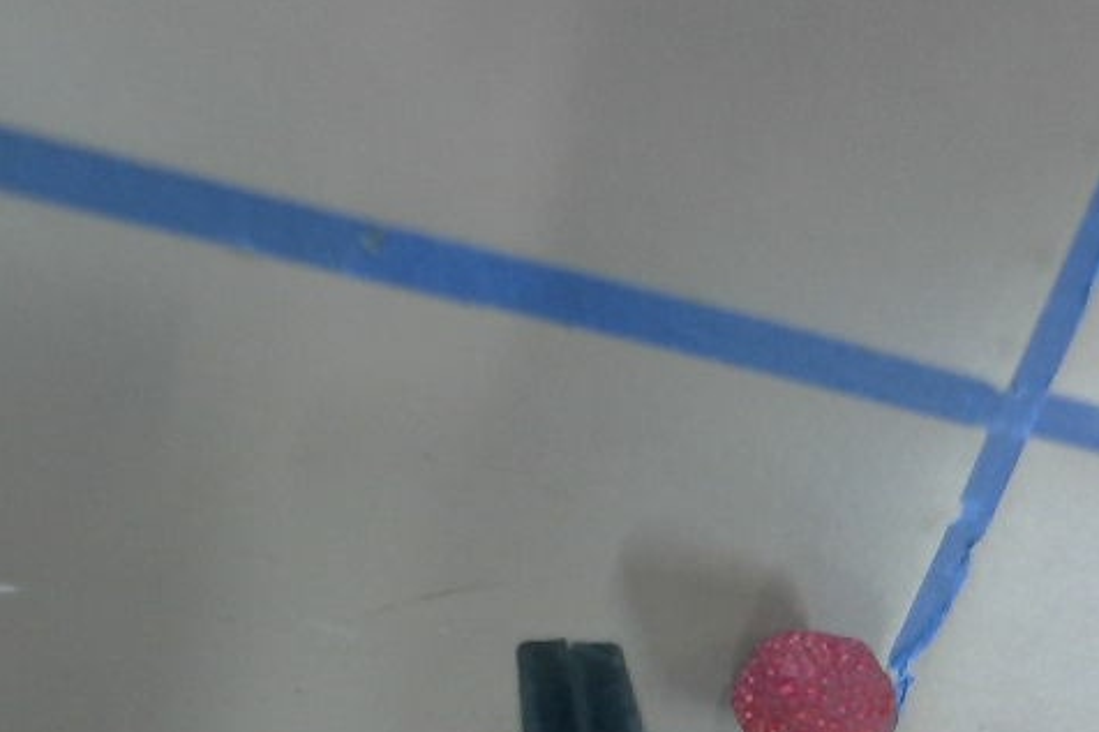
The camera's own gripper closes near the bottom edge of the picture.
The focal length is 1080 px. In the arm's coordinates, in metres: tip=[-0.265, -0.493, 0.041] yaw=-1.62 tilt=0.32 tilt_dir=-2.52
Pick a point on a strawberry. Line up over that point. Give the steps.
Strawberry: at (811, 693)
Going straight down, the gripper lands at: (500, 523)
Error right in the picture ~ 0.062 m
Error up in the picture ~ -0.040 m
Picture right, in the arm's axes = (cos(yaw), sin(yaw)) = (cos(-1.62), sin(-1.62)) = (-0.049, -0.999)
Picture up, in the arm's axes = (-sin(yaw), cos(yaw)) = (0.999, -0.049)
Move = error right * picture right + error up * picture up = 0.062 * (-0.049, -0.999) + (-0.040) * (0.999, -0.049) = (-0.043, -0.060) m
Goal = tip + move = (-0.265, -0.493) + (-0.043, -0.060) = (-0.308, -0.553) m
Length of the move = sqrt((-0.043)**2 + (-0.060)**2) = 0.074 m
Lined up already (within 0.02 m)? 0.074 >= 0.02, so no
